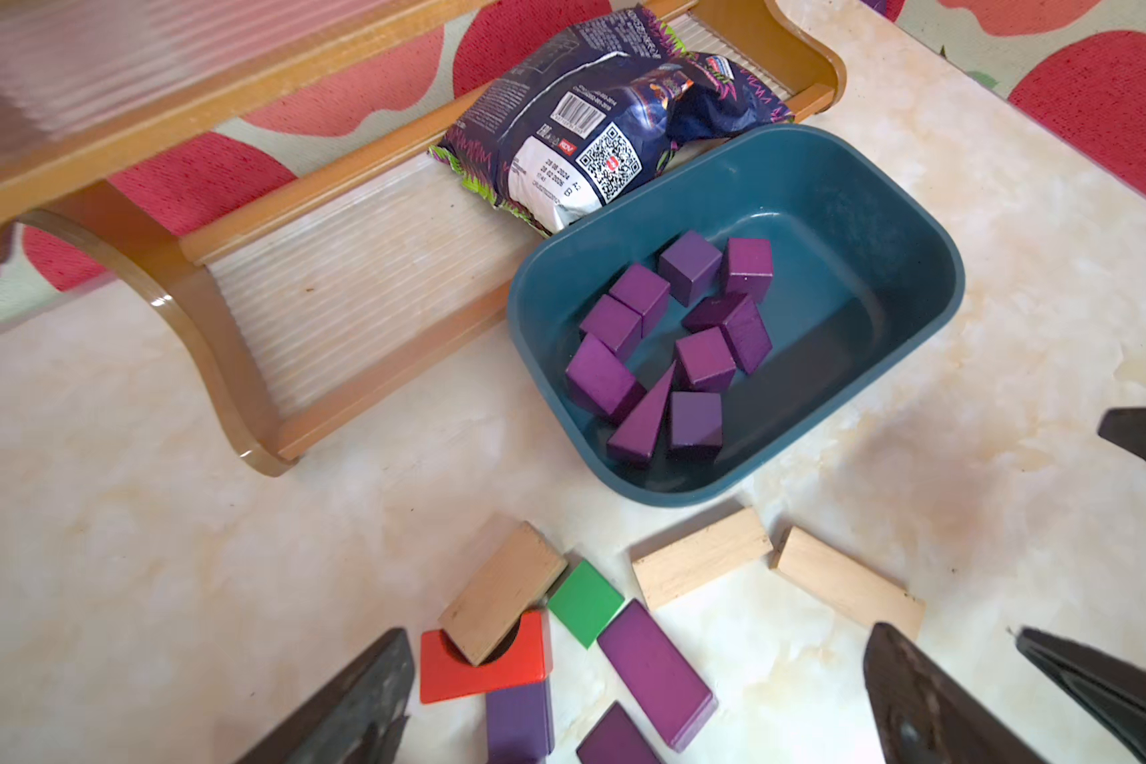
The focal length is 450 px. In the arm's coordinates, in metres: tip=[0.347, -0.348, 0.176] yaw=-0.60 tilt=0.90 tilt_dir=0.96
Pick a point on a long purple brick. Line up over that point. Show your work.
Long purple brick: at (674, 696)
Where the gripper would land: (630, 626)
Offset right in the image ≈ 0.021 m
Offset up in the image ≈ -0.028 m
Image right, in the arm's axes = (cos(yaw), sin(yaw)) = (cos(-0.60), sin(-0.60)) = (0.825, -0.565)
Image up, in the arm's axes = (-sin(yaw), cos(yaw)) = (0.565, 0.825)
Move = offset right × image right + offset up × image up = 0.021 × (0.825, -0.565) + (-0.028) × (0.565, 0.825) = (0.002, -0.035) m
Target = tip + move = (0.347, -0.348) + (0.002, -0.035) = (0.349, -0.383) m
Distance to move = √(0.002² + (-0.035)²) = 0.035 m
Already lined up (within 0.02 m)? 0.035 ≥ 0.02, so no
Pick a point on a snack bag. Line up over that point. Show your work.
Snack bag: at (581, 123)
Where the gripper would land: (630, 626)
Offset right in the image ≈ -0.029 m
Offset up in the image ≈ 0.261 m
Image right, in the arm's axes = (cos(yaw), sin(yaw)) = (cos(-0.60), sin(-0.60)) = (0.825, -0.565)
Image up, in the arm's axes = (-sin(yaw), cos(yaw)) = (0.565, 0.825)
Move = offset right × image right + offset up × image up = -0.029 × (0.825, -0.565) + 0.261 × (0.565, 0.825) = (0.124, 0.232) m
Target = tip + move = (0.347, -0.348) + (0.124, 0.232) = (0.471, -0.116) m
Distance to move = √(0.124² + 0.232²) = 0.263 m
Already lined up (within 0.02 m)? 0.263 ≥ 0.02, so no
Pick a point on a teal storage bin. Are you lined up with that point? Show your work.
Teal storage bin: at (865, 290)
Where the gripper would land: (630, 626)
Offset right in the image ≈ 0.165 m
Offset up in the image ≈ 0.198 m
Image right, in the arm's axes = (cos(yaw), sin(yaw)) = (cos(-0.60), sin(-0.60)) = (0.825, -0.565)
Image up, in the arm's axes = (-sin(yaw), cos(yaw)) = (0.565, 0.825)
Move = offset right × image right + offset up × image up = 0.165 × (0.825, -0.565) + 0.198 × (0.565, 0.825) = (0.248, 0.070) m
Target = tip + move = (0.347, -0.348) + (0.248, 0.070) = (0.595, -0.278) m
Distance to move = √(0.248² + 0.070²) = 0.258 m
Lined up (within 0.02 m)? 0.258 ≥ 0.02, so no
